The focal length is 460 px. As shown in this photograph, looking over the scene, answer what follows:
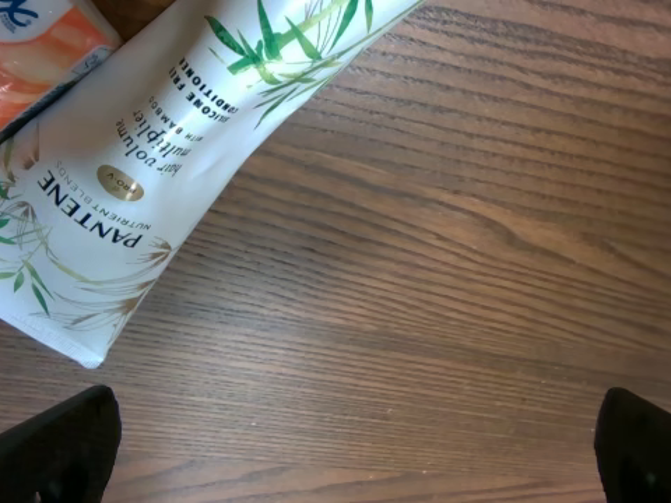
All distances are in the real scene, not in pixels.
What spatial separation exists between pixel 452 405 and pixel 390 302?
81mm

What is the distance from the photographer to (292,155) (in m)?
0.172

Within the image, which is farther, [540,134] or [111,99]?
[540,134]

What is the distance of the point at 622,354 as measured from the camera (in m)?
0.254

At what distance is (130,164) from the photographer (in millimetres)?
122

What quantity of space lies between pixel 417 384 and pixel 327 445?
0.058 meters

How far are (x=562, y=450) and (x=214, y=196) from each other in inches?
10.61

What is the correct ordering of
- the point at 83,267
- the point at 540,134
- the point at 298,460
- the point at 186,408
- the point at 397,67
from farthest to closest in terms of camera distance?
the point at 298,460 > the point at 186,408 > the point at 540,134 > the point at 397,67 > the point at 83,267

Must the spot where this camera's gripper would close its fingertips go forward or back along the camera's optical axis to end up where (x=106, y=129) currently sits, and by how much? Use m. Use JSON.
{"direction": "forward", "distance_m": 0.026}

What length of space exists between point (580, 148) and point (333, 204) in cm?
11.1

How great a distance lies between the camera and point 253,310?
7.80 inches

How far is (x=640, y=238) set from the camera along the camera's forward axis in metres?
0.220

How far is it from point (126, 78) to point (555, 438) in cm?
29.5

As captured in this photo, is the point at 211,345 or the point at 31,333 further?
the point at 211,345

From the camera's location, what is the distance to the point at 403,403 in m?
0.239

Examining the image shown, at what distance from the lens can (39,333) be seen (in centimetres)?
16.8

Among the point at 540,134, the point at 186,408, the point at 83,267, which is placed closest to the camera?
the point at 83,267

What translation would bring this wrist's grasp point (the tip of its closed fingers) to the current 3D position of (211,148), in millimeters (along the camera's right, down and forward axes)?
(-38, -63, 36)

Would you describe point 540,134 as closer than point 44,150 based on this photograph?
No

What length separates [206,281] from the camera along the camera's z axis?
0.188 metres

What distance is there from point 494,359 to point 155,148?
0.195m

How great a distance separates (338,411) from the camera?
0.763 ft

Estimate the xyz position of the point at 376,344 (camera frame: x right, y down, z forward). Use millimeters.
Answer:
(20, 45, 219)

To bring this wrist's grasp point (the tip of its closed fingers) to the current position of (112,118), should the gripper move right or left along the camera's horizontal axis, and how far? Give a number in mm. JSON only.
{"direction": "left", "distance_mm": 61}

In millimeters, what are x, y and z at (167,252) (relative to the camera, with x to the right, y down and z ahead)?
(-56, 0, 153)

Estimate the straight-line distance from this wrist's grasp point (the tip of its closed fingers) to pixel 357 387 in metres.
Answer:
0.138

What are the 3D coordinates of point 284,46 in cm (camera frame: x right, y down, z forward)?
(-1.2, -5.0, 11.2)
